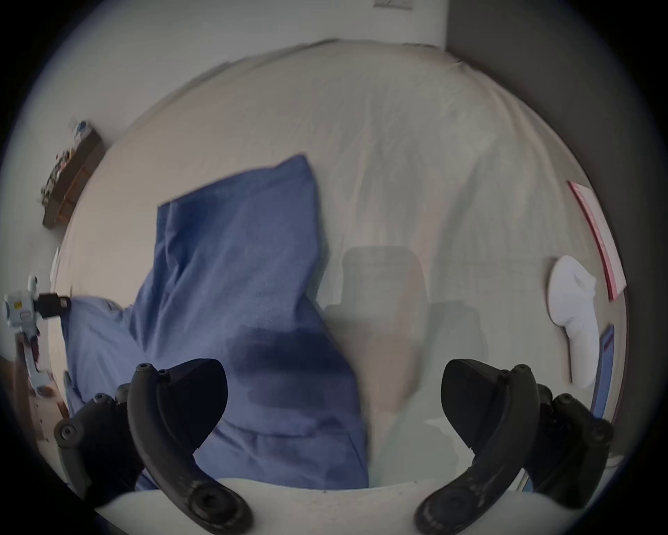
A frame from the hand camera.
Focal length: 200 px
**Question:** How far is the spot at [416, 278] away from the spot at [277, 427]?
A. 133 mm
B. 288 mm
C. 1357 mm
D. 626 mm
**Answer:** A

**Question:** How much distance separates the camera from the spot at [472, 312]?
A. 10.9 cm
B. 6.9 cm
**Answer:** A

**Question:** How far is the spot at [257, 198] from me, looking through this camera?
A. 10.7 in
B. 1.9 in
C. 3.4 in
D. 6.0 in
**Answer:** D

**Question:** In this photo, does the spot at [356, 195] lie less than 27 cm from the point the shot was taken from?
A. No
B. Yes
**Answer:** B

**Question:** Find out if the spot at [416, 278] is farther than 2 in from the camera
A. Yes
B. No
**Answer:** A

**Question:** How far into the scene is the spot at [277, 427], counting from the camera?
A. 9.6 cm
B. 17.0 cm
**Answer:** A

